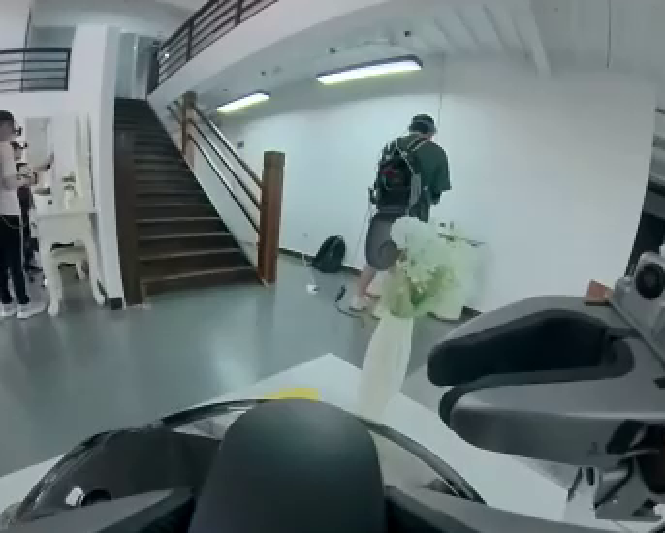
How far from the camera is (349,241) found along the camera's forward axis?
3.880 metres

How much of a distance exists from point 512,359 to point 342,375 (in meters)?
0.556

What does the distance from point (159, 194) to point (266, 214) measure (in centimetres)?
140.9

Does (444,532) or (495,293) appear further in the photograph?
(495,293)

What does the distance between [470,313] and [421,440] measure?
2.759 metres

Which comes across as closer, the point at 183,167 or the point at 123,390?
the point at 123,390

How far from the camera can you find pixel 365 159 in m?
3.664

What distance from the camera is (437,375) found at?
0.446 feet

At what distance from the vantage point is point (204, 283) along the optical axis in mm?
2610

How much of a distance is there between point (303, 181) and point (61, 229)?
3.173 metres

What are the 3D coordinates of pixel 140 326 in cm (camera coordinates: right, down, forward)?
(-132.0, 36.3, 173.2)

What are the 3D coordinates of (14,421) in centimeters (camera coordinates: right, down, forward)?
(-141.4, 60.0, 72.0)

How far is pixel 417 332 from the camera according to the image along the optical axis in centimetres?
230.3

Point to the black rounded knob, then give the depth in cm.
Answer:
[289, 524], 6.4 cm

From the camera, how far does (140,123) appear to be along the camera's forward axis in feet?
13.801

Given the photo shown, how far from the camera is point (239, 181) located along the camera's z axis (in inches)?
126.57

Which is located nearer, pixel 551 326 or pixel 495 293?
pixel 551 326

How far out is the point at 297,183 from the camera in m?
4.389
